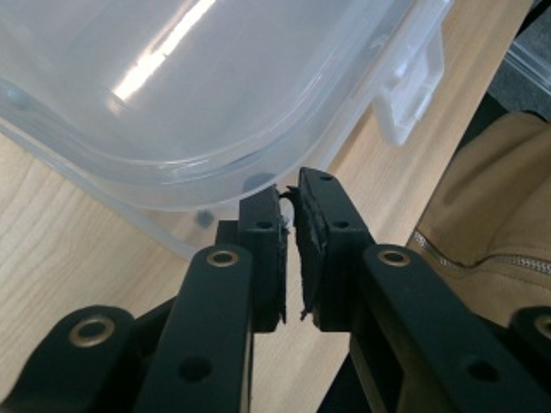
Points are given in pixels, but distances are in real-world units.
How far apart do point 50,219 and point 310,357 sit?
18.6 cm

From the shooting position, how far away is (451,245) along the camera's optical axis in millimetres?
313

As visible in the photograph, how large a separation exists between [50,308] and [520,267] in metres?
0.291

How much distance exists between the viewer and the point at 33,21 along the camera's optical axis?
247 millimetres

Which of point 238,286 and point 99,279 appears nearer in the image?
point 238,286

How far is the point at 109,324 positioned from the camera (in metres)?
0.060

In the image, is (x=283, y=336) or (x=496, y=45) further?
(x=496, y=45)

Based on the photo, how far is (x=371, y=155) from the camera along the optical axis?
0.284 m

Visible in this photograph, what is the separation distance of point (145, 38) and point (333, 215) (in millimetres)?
236

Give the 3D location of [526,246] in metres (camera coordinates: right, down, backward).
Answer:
(0.162, 0.026, -0.248)

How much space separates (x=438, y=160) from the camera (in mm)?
296

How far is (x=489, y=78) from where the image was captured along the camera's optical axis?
0.326 metres

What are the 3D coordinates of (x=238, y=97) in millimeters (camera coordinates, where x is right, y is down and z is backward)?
(-27, -79, -269)

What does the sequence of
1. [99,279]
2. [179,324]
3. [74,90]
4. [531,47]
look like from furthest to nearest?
1. [531,47]
2. [74,90]
3. [99,279]
4. [179,324]

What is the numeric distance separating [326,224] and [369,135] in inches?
8.55

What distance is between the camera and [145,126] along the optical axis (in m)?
0.256

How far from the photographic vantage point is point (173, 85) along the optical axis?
0.263 meters

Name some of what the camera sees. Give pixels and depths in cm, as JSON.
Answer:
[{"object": "box", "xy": [178, 104], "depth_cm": 26.2}, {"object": "latch", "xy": [414, 85], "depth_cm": 22.9}]
